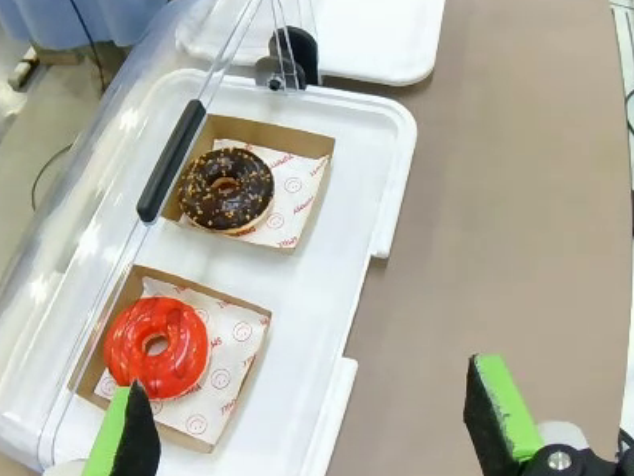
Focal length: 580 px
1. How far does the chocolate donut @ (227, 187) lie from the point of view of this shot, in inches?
Depth: 21.6 in.
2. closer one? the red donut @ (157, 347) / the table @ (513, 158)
I'd say the red donut.
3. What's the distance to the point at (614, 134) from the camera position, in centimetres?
I'd estimate 59.6 cm.
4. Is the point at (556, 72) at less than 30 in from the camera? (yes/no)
Yes
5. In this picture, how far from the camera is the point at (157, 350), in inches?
18.8 in, roughly.
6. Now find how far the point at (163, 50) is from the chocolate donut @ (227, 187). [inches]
I get 5.7 in.
